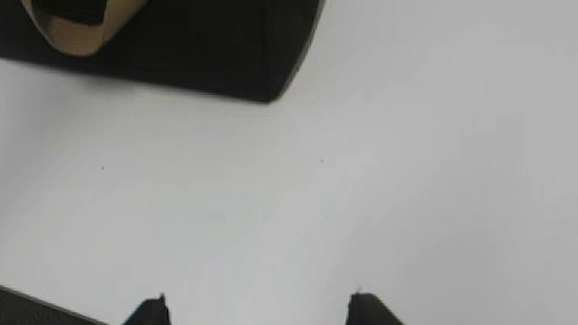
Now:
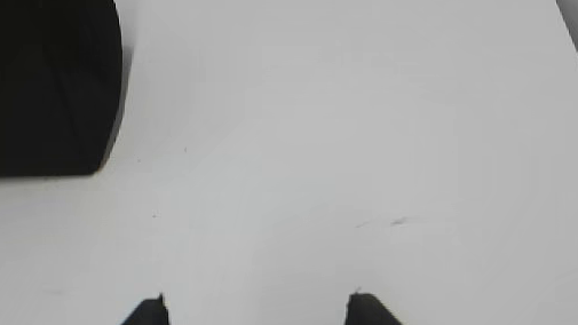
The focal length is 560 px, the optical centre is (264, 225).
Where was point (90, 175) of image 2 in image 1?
[267, 103]
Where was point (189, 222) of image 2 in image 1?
[357, 176]
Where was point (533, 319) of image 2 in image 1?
out of view
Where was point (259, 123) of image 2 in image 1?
[458, 77]
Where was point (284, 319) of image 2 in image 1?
[436, 308]
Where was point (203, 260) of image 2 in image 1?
[363, 221]
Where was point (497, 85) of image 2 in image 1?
out of view
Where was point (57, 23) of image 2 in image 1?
out of view
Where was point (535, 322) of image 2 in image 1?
out of view
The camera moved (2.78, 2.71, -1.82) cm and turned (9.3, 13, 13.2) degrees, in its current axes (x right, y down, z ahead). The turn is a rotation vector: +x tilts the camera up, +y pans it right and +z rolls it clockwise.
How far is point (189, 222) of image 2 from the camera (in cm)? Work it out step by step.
In image 1: (357, 176)
Lens distortion: small
Without the rotation = (357, 176) rotated by (-9.3, -13, -13.2) degrees = (227, 262)
Shift in y = 262 − 222 = 40 px
Pixels from centre = 262 − 225 = 37 px
Depth = (focal length × move down − pixels from centre × move ahead) / shift = (560 × 2.71 − 37 × (-1.82)) / 40 = (1517.6 − (-67.34)) / 40 = 1584.94 / 40 = 39.6 cm
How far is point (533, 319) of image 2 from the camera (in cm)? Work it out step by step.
In image 1: out of view, so can't triangulate
Depth by eye ≈ 34.9 cm
